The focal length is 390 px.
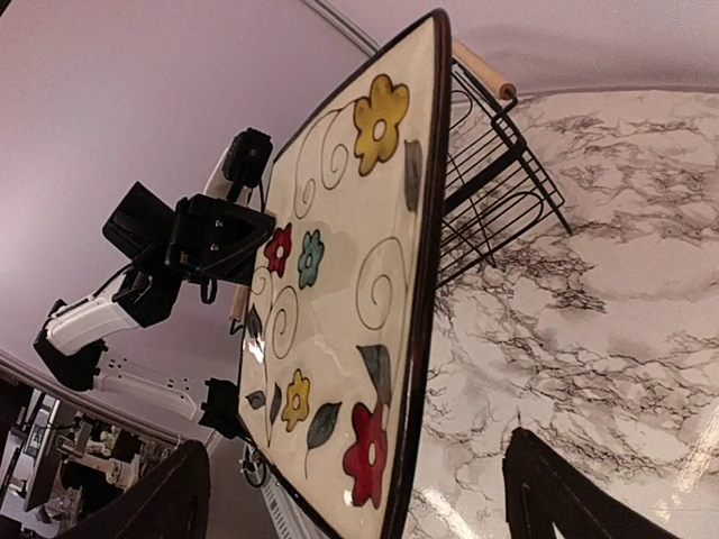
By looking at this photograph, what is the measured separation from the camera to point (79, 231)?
0.641 metres

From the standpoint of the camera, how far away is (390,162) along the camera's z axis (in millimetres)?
156

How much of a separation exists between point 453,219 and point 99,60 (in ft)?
2.371

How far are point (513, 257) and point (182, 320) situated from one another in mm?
657

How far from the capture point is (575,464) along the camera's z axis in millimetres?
274

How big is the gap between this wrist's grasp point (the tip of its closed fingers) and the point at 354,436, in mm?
46

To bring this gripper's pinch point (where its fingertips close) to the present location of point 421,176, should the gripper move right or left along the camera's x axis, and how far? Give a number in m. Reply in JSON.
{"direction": "right", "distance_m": 0.024}

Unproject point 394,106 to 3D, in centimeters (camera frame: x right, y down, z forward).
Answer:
(2.0, -7.0, 16.0)

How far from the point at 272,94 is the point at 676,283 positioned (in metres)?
0.754

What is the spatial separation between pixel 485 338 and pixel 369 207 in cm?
32.3

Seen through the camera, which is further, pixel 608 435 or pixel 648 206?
pixel 648 206

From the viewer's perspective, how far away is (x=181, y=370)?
79.2cm

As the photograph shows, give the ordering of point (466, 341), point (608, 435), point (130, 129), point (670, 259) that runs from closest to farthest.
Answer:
1. point (608, 435)
2. point (670, 259)
3. point (466, 341)
4. point (130, 129)

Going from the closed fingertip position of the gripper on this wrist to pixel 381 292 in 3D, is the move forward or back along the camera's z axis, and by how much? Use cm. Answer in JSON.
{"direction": "forward", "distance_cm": 5.0}

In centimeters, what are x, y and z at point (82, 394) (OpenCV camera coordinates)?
(-62.4, 30.0, 72.2)

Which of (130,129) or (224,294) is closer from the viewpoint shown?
(130,129)

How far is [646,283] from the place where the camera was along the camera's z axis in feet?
0.987

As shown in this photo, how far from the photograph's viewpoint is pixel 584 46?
1.371 ft

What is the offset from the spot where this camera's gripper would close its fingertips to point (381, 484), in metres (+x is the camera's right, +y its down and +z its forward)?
(0.009, 0.021, 0.022)

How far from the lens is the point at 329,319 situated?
181mm

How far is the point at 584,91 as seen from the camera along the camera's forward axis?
48.0 cm

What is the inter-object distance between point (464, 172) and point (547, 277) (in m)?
0.273

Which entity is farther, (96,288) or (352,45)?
(352,45)

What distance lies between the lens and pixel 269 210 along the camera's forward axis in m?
0.298

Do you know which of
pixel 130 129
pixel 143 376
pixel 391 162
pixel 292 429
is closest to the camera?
pixel 391 162

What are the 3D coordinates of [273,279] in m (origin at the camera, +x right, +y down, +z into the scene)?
(-0.052, 0.009, 0.261)
